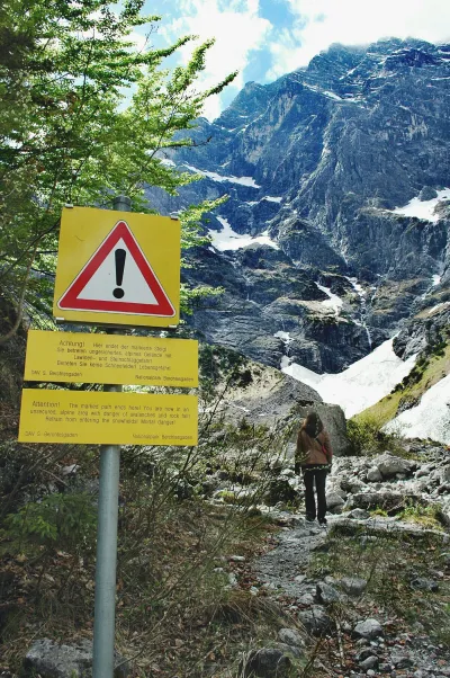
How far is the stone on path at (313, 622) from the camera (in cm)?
379.1
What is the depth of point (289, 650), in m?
3.26
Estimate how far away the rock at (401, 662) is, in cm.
338.1
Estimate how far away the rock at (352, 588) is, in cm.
441.0
